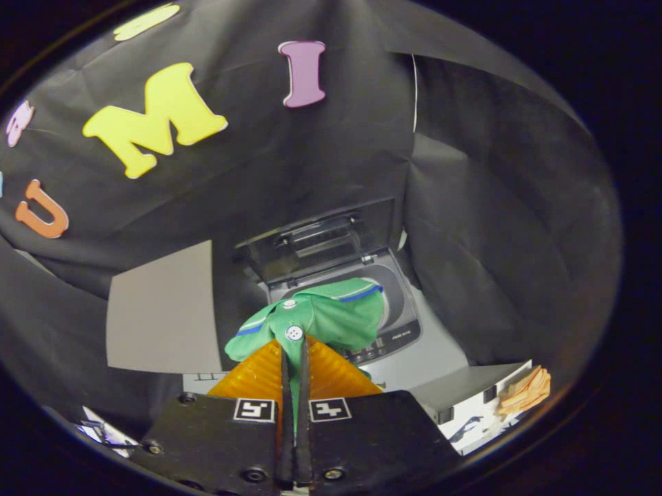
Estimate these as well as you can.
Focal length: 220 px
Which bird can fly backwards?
The hummingbird
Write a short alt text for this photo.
A robot gripper holds a green garment in front of an open top-loading washing machine.
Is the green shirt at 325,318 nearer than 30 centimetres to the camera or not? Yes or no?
yes
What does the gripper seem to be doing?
Handling laundry at a washing machine
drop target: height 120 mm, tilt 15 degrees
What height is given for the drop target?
The drop target's height is 120 mm.
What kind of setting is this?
It's an indoor area enclosed by black fabric, with colourful letters on the back.
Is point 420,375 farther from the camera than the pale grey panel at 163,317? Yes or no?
yes
